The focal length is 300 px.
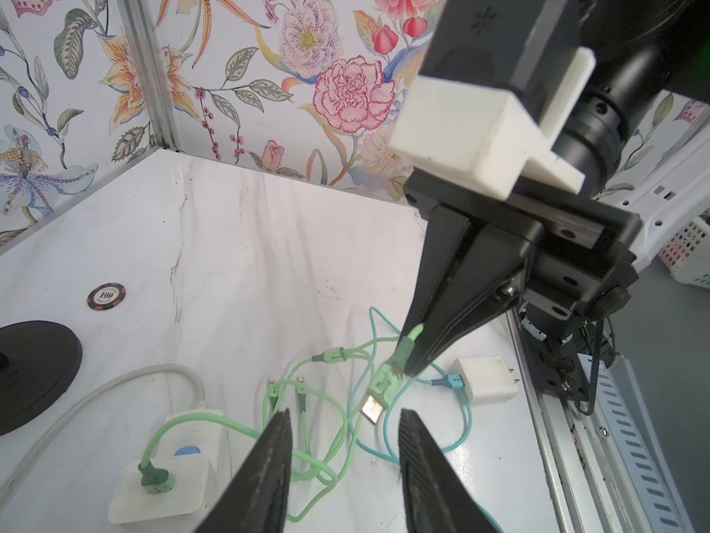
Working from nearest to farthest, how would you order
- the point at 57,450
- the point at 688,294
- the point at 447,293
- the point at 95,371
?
the point at 447,293 < the point at 57,450 < the point at 95,371 < the point at 688,294

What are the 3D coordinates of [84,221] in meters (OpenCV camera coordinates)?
(-0.419, -0.065, 0.448)

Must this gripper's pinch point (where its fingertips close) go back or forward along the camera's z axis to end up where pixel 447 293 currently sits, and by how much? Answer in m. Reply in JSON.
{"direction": "forward", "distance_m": 0.044}

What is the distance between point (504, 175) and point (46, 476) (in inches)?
15.47

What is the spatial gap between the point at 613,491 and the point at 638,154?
56.9 cm

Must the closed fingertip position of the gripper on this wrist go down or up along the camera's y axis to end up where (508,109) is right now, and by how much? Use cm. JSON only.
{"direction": "up", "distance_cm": 8.5}

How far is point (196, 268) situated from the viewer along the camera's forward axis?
42.4 centimetres

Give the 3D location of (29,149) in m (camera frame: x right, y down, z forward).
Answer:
(-0.486, -0.163, 0.429)

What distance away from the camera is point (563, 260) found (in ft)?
0.458

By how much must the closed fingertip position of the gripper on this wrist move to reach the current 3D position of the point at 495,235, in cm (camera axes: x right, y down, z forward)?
(6.5, -6.2, 3.9)

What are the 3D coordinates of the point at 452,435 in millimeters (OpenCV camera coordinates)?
(105, 169, 328)

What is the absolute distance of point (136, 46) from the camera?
1.826 feet

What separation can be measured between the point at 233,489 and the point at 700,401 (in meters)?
0.604

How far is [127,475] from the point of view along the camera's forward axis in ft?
0.631

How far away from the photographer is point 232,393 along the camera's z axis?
1.044ft

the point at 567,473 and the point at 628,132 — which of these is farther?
the point at 567,473

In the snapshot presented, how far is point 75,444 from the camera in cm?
26.6

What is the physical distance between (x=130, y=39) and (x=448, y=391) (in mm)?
787

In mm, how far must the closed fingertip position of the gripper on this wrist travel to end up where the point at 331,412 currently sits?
247

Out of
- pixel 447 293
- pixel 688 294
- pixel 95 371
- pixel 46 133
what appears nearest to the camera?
pixel 447 293

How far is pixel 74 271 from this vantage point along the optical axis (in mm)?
387

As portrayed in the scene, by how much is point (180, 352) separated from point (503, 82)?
0.379 m

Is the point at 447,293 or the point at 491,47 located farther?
the point at 447,293

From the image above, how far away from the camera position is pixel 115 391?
30.0cm

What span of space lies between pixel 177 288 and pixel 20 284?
7.16 inches

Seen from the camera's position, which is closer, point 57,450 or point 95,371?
point 57,450

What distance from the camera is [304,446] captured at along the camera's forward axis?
0.973 feet
